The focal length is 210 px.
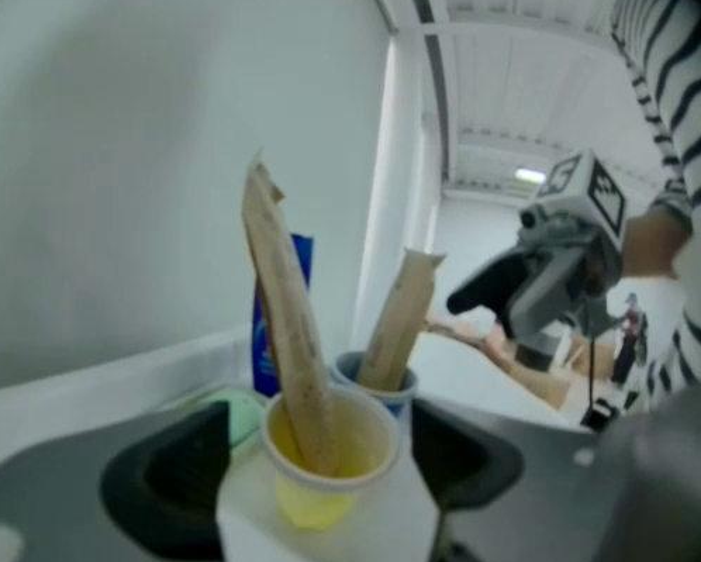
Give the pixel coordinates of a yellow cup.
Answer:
[320,466]

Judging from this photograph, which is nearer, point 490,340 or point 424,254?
point 424,254

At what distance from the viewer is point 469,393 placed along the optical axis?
2.389 ft

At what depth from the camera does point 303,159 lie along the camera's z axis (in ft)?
1.733

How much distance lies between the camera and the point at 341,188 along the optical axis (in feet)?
2.465

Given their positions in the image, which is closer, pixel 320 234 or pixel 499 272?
pixel 499 272

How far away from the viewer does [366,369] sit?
0.638 ft

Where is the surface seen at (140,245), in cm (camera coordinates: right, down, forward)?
(-29.4, -5.7, 21.5)

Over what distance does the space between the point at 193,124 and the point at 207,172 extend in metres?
0.084

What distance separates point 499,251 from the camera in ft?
10.893

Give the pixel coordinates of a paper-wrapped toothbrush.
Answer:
(287, 319)

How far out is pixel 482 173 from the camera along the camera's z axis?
3.062m

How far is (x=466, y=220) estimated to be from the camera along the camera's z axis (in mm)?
3499

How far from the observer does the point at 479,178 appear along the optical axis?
321.8cm

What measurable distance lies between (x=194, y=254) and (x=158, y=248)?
66mm

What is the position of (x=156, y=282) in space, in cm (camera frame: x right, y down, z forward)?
(-29.4, -0.3, 24.8)

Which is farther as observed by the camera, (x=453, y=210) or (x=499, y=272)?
(x=453, y=210)

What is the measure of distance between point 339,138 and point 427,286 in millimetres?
704

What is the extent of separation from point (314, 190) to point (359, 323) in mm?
710
